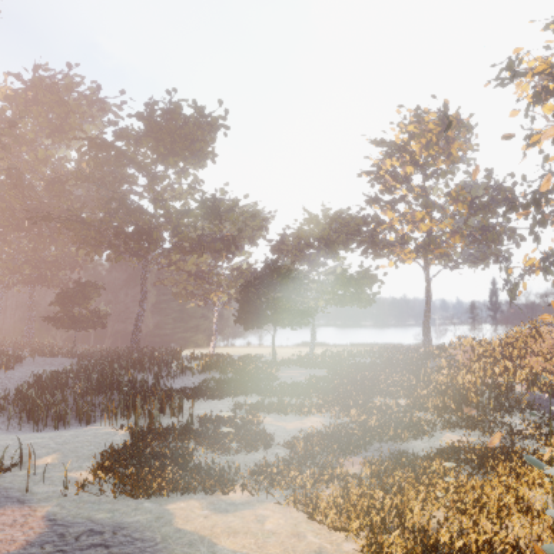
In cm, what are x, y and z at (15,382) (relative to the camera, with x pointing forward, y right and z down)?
(3327, -1749, 701)

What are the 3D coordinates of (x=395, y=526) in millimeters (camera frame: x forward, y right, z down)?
(9734, 2517, 5134)

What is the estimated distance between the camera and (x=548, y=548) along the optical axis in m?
7.08

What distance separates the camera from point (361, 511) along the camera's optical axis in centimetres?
1087

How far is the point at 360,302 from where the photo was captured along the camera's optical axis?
5591 cm

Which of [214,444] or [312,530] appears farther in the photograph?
[214,444]

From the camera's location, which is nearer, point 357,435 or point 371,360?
point 357,435

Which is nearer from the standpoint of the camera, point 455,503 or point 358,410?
point 455,503

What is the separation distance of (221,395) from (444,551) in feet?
62.6

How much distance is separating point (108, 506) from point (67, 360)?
38823 mm

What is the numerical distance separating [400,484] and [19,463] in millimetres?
11506

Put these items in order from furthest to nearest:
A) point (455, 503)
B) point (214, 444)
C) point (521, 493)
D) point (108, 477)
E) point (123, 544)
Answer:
point (214, 444) → point (108, 477) → point (521, 493) → point (455, 503) → point (123, 544)

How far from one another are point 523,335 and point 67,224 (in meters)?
42.4

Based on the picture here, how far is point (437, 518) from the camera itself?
35.3ft

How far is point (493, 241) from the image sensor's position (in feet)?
177

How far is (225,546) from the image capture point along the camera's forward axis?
977cm

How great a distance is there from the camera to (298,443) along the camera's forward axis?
54.0 ft

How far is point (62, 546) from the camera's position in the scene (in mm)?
9949

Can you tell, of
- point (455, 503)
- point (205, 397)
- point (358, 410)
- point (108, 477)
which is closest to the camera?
point (455, 503)

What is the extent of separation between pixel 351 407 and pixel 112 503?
12908mm

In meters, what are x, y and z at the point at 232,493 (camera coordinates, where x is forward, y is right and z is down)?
(12.54, -1.08, 5.59)

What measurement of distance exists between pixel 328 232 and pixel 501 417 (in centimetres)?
3757

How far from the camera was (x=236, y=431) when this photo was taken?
18.2 m
